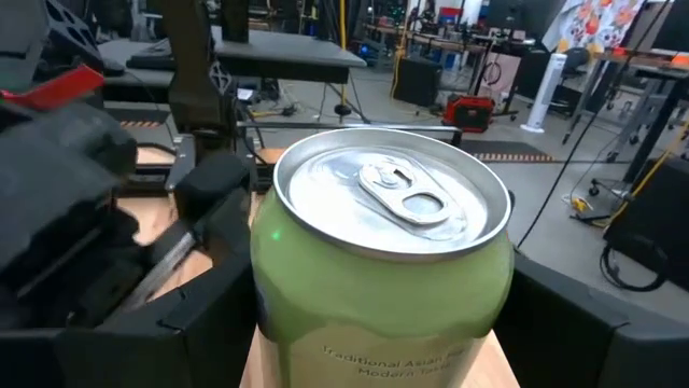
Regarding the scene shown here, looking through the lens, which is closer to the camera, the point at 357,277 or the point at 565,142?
the point at 357,277

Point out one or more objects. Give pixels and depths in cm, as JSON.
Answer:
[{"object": "light green can", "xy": [376, 248], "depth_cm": 6.3}]

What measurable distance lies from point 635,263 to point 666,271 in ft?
0.641

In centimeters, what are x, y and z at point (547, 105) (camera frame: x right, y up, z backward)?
(242.7, 107.9, -408.6)

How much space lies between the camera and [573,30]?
185.66 inches

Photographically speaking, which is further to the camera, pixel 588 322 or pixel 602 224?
pixel 602 224

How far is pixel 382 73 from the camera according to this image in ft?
17.608

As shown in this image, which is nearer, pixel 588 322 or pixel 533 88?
pixel 588 322

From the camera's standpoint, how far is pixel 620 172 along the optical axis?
316.8 centimetres

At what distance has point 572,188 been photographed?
9.331ft

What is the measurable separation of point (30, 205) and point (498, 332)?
0.145 m

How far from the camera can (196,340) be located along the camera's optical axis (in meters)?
0.064

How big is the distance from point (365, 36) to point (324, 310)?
589.9 centimetres

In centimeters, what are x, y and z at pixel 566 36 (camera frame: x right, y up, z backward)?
(309.5, 220.6, -474.9)

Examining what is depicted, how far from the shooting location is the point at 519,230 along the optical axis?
7.134ft

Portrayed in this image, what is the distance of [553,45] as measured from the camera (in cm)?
483.7

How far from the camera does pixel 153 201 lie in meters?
0.483
